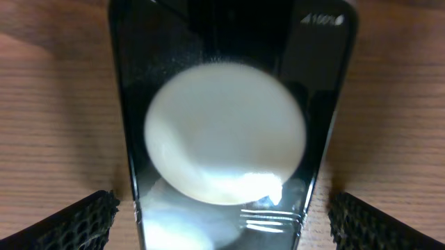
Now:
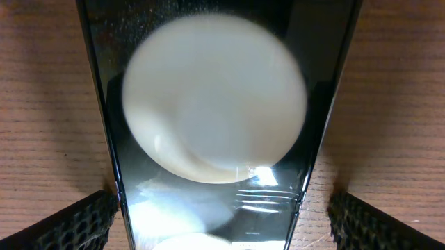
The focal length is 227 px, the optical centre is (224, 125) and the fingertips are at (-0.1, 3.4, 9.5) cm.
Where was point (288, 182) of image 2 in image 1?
[290, 204]
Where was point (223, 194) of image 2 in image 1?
[229, 214]
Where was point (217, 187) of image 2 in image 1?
[225, 207]
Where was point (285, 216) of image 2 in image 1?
[288, 236]
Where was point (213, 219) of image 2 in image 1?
[220, 237]
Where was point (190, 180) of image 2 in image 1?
[199, 201]
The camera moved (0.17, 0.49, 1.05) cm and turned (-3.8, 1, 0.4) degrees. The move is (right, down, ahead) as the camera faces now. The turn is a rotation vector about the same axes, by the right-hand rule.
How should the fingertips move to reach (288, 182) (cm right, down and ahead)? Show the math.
Same point in image 1: (290, 204)
Lens distortion: small
With the camera's turn undone = (290, 204) rotated by (3.8, -1, -0.4) degrees = (285, 187)
Parallax in y = 187 - 182 = 5 px, too small to triangulate
Depth ~ 8.4 cm
Right of the camera = (x - centre x) * depth / focal length = (288 - 224) * 8.4 / 227 = 2.4 cm
Down from the camera = (y - centre y) * depth / focal length = (182 - 125) * 8.4 / 227 = 2.1 cm
From the fingertips = (right, down, depth) - fingertips = (2.4, 2.1, 8.4) - (-0.1, 3.4, 9.5) = (2.5, -1.3, -1.1) cm
Between the fingers? maybe
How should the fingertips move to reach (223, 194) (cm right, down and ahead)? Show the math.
Same point in image 1: (229, 214)
Lens distortion: small
With the camera's turn undone = (229, 214) rotated by (3.8, -1, -0.4) degrees = (226, 197)
Parallax in x = 226 - 223 = 3 px, too small to triangulate
Depth ~ 8.5 cm
Right of the camera = (x - centre x) * depth / focal length = (223 - 224) * 8.5 / 227 = 0.0 cm
Down from the camera = (y - centre y) * depth / focal length = (194 - 125) * 8.5 / 227 = 2.6 cm
From the fingertips = (right, down, depth) - fingertips = (0.0, 2.6, 8.5) - (-0.1, 3.4, 9.5) = (0.1, -0.8, -1.0) cm
Between the fingers? maybe
